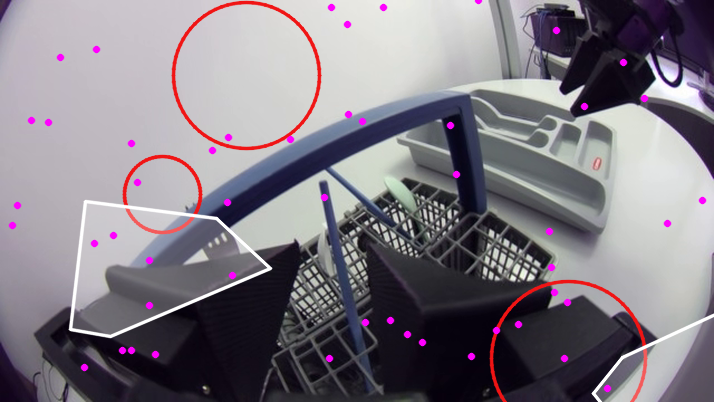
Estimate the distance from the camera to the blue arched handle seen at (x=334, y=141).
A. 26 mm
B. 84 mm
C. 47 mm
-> B. 84 mm
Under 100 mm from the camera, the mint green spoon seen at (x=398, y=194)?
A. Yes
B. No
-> B. No
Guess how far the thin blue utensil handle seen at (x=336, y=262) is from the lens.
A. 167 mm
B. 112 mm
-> B. 112 mm
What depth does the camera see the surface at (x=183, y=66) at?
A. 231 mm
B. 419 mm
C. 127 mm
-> B. 419 mm
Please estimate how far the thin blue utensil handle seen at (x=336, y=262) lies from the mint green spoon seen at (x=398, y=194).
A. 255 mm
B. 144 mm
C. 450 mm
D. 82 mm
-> D. 82 mm
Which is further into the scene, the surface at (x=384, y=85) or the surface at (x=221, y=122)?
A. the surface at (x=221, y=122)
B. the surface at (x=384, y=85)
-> B. the surface at (x=384, y=85)
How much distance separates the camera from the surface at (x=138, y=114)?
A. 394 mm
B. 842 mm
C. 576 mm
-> A. 394 mm
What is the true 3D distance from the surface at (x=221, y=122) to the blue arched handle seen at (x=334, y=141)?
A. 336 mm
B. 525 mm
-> B. 525 mm
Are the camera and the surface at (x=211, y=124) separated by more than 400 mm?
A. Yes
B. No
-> A. Yes
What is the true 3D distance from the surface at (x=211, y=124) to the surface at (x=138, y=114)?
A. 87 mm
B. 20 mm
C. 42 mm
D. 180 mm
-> D. 180 mm
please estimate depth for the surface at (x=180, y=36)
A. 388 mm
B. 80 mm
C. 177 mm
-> A. 388 mm
